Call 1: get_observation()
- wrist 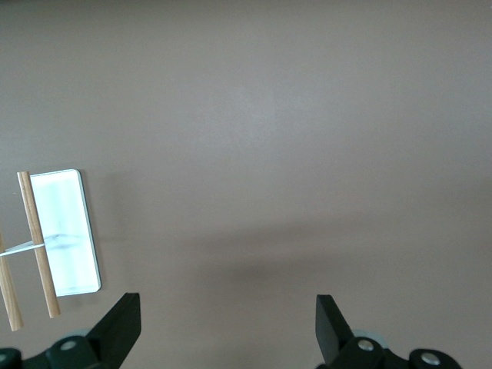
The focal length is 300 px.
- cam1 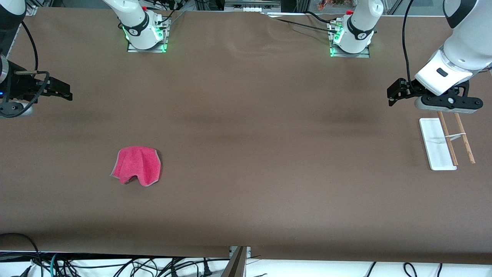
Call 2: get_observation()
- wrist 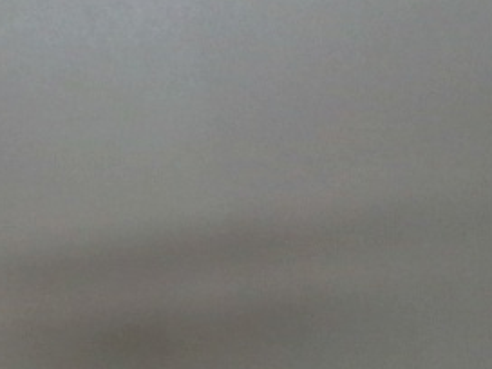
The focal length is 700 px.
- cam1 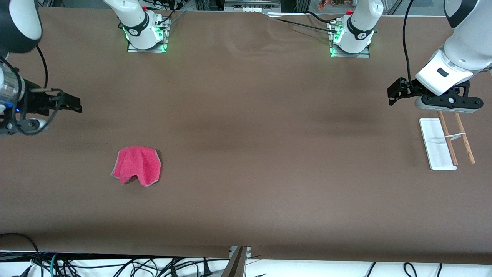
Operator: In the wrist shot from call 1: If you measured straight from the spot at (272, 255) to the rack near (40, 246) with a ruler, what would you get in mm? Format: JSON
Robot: {"result_mm": 383}
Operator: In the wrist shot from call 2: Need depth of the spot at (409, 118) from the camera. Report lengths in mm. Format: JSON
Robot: {"result_mm": 557}
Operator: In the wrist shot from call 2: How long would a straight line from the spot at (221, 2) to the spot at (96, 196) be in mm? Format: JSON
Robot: {"result_mm": 177}
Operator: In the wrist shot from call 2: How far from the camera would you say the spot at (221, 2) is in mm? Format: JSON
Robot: {"result_mm": 528}
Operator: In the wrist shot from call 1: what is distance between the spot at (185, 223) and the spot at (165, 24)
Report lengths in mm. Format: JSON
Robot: {"result_mm": 362}
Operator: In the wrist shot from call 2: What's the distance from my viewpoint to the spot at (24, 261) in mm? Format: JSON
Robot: {"result_mm": 541}
